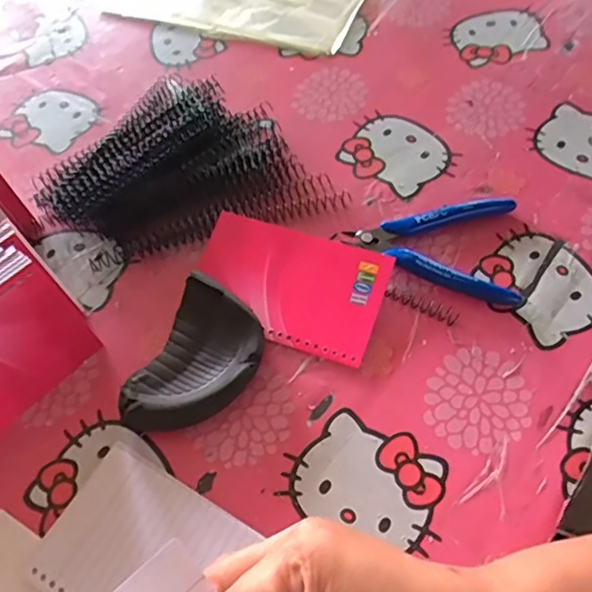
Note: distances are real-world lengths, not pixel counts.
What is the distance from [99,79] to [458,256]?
365 mm

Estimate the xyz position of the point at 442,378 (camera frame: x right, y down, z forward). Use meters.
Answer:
(0.092, 0.052, 0.355)

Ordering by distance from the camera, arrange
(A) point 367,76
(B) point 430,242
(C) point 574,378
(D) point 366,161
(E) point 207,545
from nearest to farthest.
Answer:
(E) point 207,545 < (C) point 574,378 < (B) point 430,242 < (D) point 366,161 < (A) point 367,76

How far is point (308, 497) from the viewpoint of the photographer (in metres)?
0.324

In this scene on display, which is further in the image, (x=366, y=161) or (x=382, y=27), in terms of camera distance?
(x=382, y=27)

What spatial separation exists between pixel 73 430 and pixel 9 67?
377mm

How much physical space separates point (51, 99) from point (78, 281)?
20.6cm

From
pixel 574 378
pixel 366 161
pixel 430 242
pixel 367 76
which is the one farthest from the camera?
pixel 367 76

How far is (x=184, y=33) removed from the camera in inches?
21.42

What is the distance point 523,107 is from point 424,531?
343 mm

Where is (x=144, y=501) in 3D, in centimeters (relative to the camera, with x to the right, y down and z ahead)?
(-8.6, 11.7, 32.2)

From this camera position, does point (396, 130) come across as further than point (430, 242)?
Yes

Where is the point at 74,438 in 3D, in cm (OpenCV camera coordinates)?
(-13.7, 8.8, 34.9)

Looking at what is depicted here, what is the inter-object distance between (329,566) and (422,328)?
0.642ft

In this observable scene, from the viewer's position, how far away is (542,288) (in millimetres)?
381

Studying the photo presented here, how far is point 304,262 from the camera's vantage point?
0.388 metres

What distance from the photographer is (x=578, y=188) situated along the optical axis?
1.377 ft

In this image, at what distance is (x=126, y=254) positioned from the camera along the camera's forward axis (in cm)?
41.6

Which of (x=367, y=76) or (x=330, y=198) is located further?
(x=367, y=76)

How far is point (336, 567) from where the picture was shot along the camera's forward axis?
20.7 cm

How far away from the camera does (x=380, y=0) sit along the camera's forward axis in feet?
1.787

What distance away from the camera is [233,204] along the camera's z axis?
1.410 feet

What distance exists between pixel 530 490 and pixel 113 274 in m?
0.305
